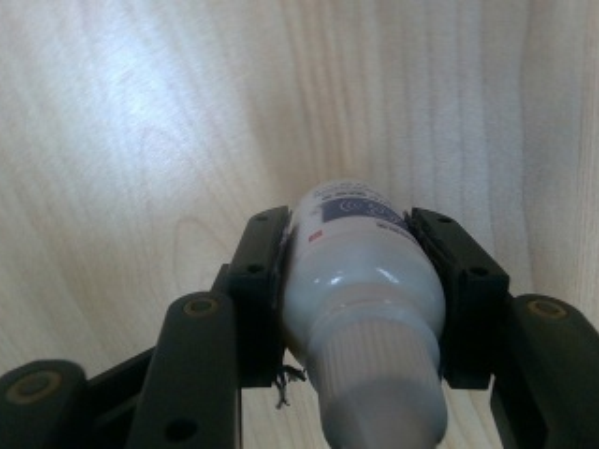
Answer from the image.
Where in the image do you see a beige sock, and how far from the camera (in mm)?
No beige sock visible
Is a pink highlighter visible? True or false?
False
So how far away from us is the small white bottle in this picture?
72 millimeters
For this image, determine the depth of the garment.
Not found
